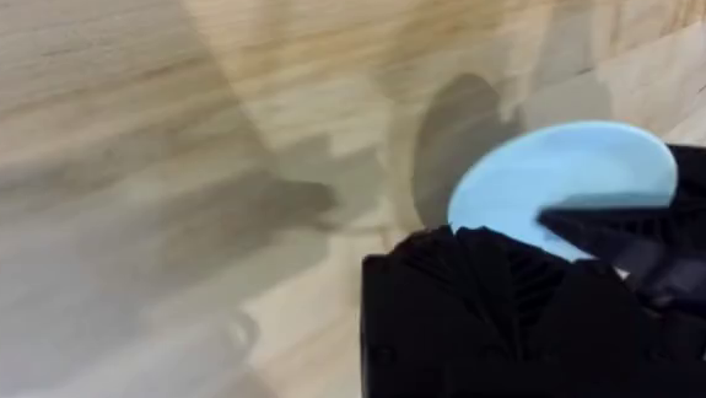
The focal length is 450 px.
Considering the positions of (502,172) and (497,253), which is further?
(502,172)

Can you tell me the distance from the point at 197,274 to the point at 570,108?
0.32 metres

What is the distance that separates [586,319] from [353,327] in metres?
0.16

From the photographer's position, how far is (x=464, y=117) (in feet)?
0.89

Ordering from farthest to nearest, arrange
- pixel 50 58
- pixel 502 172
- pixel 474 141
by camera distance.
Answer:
pixel 474 141
pixel 502 172
pixel 50 58

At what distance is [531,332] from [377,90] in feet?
0.42

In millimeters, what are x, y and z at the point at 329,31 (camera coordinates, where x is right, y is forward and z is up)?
(-9, 183, 68)

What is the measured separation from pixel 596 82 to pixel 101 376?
40.4 centimetres

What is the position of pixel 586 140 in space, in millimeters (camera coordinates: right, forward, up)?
(112, 215, 28)

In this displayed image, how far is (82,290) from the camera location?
15.9 cm

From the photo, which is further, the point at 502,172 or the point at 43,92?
the point at 502,172

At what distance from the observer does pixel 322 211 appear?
221 millimetres

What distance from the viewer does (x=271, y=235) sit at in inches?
8.08

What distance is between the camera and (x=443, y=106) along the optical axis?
253mm

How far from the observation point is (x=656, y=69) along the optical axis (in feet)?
1.54

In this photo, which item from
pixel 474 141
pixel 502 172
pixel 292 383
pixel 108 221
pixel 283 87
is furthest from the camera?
pixel 474 141

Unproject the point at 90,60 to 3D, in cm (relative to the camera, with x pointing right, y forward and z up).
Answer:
(-7.7, 13.2, 4.1)

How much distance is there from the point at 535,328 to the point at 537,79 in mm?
227

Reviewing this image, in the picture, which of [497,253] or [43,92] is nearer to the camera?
[43,92]

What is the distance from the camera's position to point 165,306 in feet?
0.60

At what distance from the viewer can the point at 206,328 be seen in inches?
7.93

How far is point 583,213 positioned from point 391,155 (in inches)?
4.38

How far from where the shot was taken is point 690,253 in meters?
0.22
